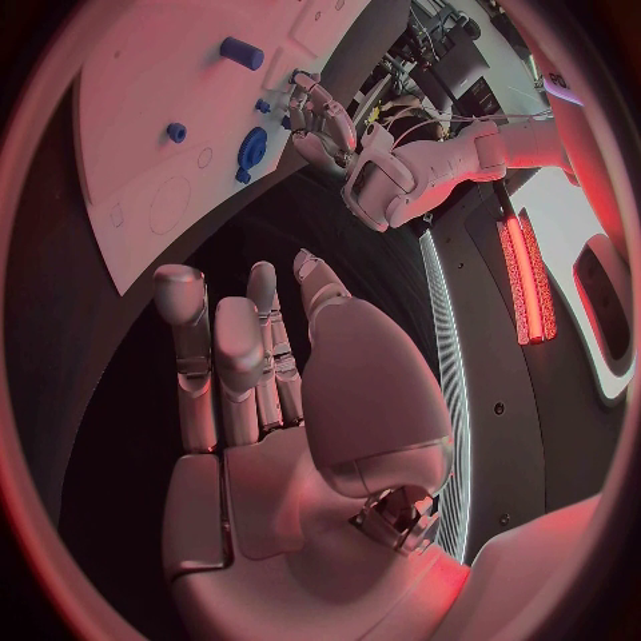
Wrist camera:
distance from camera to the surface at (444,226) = 2116 millimetres
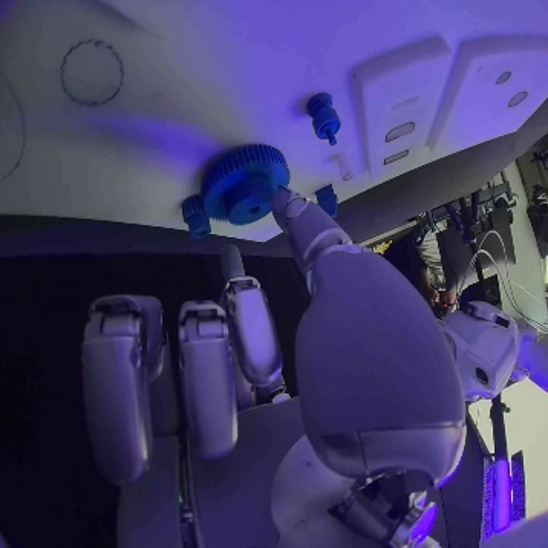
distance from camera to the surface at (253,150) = 108 millimetres
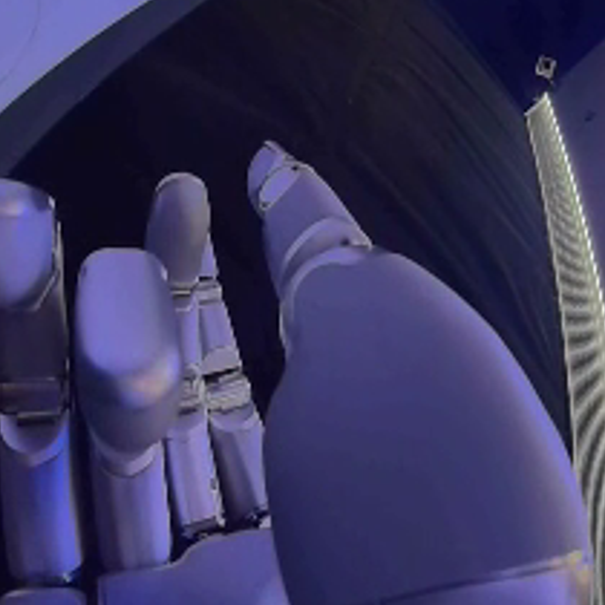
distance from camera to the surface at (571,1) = 1992 millimetres
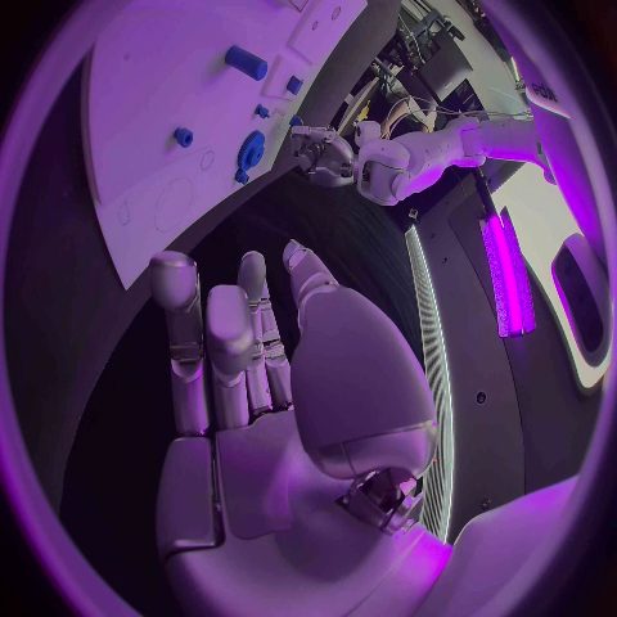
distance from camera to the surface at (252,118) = 187 millimetres
